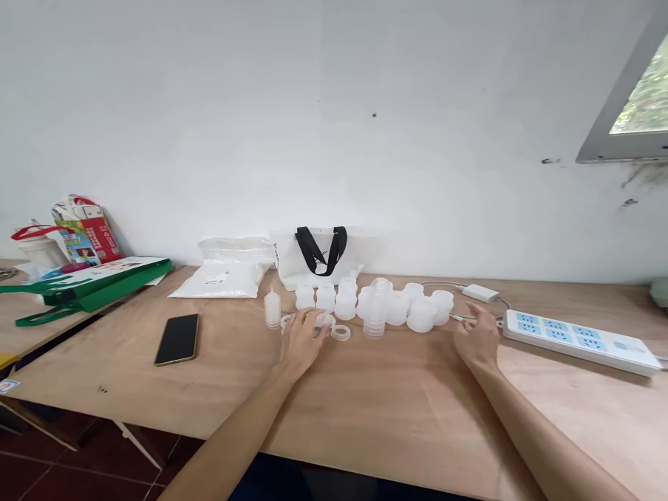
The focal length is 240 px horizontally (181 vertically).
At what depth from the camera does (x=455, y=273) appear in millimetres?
829

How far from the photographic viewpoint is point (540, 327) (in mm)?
583

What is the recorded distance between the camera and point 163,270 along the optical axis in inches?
31.68

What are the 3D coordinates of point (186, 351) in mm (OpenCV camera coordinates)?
(-316, 288, 450)

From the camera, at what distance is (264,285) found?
74.5 cm

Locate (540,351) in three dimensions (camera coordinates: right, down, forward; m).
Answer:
(0.386, 0.258, 0.535)

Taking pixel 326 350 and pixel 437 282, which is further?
pixel 437 282

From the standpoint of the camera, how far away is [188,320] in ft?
1.759

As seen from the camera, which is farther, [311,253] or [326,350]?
[311,253]

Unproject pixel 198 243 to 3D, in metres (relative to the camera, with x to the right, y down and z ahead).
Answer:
(-0.503, -0.033, 0.799)

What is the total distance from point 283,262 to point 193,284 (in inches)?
12.46

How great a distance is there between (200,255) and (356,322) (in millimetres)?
645

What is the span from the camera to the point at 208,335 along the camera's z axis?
1.649ft

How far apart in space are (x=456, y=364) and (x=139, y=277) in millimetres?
940

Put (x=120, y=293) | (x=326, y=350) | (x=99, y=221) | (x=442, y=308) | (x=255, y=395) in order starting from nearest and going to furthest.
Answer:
(x=255, y=395) < (x=326, y=350) < (x=442, y=308) < (x=120, y=293) < (x=99, y=221)

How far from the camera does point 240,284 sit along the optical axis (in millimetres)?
650

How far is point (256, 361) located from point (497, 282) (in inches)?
30.00

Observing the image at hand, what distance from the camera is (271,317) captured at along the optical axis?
0.533 m

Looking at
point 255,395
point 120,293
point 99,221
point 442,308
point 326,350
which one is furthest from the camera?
point 99,221

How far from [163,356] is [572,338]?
2.698ft

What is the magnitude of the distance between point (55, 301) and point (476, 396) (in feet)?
3.559

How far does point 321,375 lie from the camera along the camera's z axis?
41.5 cm

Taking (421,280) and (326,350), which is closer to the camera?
(326,350)
